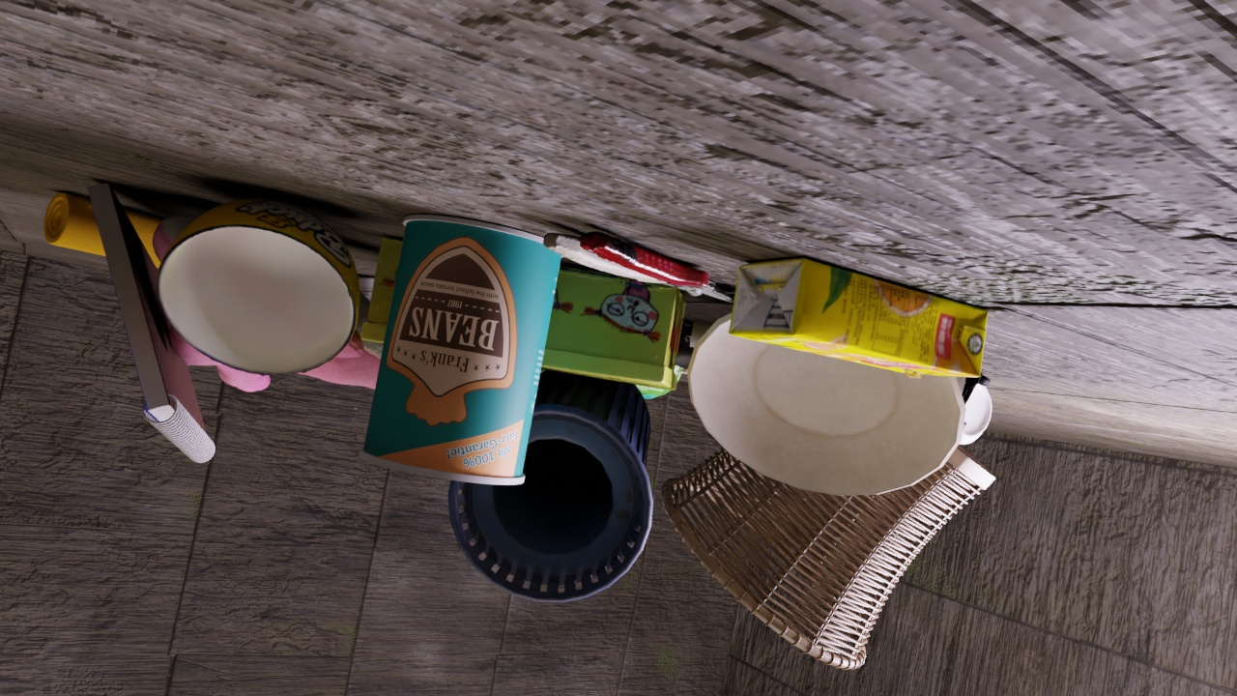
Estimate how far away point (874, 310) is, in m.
0.46
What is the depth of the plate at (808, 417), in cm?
62.2
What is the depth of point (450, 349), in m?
0.49
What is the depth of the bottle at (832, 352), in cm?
65.9
